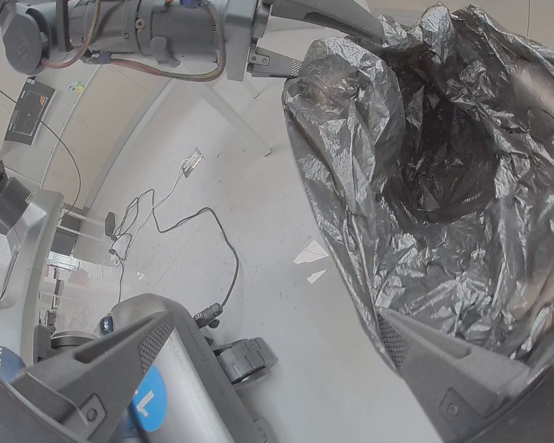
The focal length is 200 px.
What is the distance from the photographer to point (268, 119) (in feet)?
2.05

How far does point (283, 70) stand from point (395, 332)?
22.0 cm

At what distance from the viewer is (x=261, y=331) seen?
16.20 inches

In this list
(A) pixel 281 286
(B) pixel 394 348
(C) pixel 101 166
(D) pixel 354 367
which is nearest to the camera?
(B) pixel 394 348

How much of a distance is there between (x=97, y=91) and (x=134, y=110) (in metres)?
0.49

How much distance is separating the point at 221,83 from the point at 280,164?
0.82 meters

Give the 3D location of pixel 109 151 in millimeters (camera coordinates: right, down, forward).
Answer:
(-2074, -848, 1982)

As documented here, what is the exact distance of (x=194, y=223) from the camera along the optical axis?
65.9 cm

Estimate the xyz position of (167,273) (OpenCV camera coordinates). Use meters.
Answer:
(-0.392, 0.189, 0.667)

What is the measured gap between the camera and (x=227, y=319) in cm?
46.8

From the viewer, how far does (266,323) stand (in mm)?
413

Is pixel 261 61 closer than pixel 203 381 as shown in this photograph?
Yes

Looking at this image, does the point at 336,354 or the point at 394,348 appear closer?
the point at 394,348

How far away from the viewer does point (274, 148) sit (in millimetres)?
566

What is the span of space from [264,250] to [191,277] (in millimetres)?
279

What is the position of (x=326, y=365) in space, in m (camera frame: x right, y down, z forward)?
(0.091, 0.259, 0.323)

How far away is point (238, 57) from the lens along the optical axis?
0.12 meters

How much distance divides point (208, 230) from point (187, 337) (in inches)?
15.23

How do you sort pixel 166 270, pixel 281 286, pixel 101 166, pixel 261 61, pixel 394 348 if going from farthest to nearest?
pixel 101 166 > pixel 166 270 > pixel 281 286 > pixel 261 61 > pixel 394 348

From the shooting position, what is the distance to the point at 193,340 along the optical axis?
0.852 feet

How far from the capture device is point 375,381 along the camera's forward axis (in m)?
0.27

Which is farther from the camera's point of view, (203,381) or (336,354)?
(336,354)

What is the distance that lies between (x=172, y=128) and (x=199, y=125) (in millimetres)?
390
